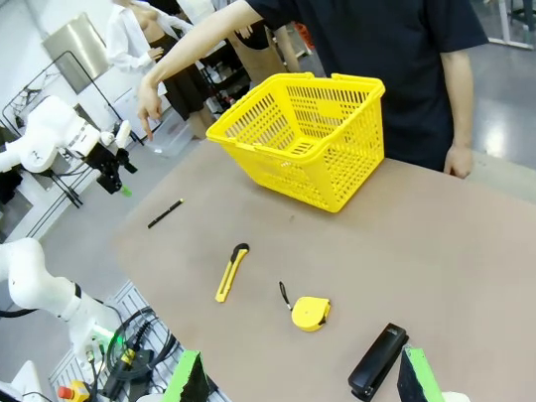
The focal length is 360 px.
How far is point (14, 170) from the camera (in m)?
2.971
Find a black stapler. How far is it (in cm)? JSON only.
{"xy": [370, 372], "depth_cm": 46.8}
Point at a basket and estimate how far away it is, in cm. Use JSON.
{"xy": [304, 133], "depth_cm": 93.7}
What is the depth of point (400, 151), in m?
0.935
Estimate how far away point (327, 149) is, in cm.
59.0
